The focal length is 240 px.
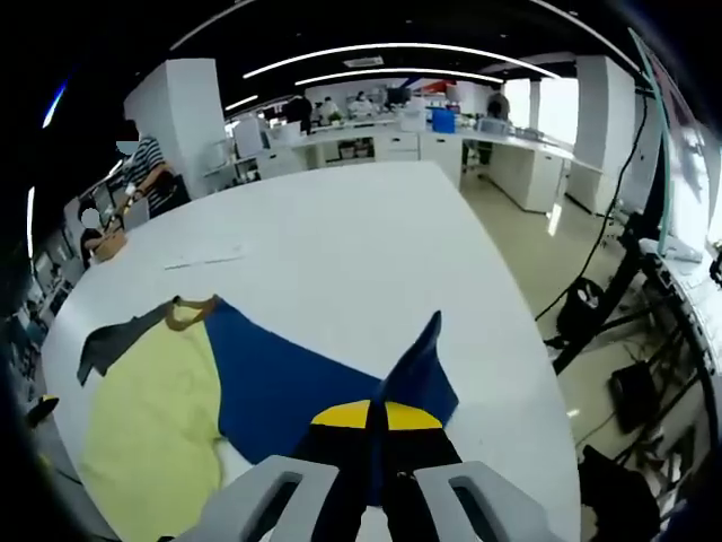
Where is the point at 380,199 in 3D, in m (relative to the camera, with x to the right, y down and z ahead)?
(0.018, -0.214, 0.531)

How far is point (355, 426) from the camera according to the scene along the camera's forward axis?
0.083 meters

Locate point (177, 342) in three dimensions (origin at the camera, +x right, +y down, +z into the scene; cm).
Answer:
(-27.0, 7.1, 24.3)

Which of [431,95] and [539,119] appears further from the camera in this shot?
[431,95]

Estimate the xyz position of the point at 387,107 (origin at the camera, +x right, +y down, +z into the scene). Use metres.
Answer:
(0.285, -3.642, 3.739)

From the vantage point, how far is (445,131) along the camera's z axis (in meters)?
1.819

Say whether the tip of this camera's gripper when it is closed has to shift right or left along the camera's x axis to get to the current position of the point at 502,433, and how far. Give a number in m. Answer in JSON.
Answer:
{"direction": "right", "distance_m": 0.101}

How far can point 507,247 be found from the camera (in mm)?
1700

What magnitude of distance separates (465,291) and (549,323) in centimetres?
127.6

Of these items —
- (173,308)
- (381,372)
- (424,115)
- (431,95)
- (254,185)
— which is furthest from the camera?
(431,95)

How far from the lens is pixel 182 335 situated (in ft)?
0.823

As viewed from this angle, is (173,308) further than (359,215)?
No

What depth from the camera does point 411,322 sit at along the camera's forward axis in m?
0.263

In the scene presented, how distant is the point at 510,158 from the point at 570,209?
3.746ft

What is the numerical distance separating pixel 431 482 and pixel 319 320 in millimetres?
241

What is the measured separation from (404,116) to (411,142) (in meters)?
0.263

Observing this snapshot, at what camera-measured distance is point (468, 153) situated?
119.66 inches

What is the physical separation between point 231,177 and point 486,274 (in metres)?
3.164

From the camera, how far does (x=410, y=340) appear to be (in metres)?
0.247

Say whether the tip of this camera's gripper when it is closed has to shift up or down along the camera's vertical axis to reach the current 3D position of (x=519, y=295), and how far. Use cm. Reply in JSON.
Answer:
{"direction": "up", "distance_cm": 4.9}

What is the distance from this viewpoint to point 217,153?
1.886m

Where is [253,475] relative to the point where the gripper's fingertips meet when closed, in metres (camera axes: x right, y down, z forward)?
(-0.046, -0.002, -0.081)

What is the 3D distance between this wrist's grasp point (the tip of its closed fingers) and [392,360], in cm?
10.4

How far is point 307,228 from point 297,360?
0.989 ft

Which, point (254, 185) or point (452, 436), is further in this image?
point (254, 185)

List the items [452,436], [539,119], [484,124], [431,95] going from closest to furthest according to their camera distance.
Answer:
1. [452,436]
2. [484,124]
3. [539,119]
4. [431,95]

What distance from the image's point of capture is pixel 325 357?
0.779ft
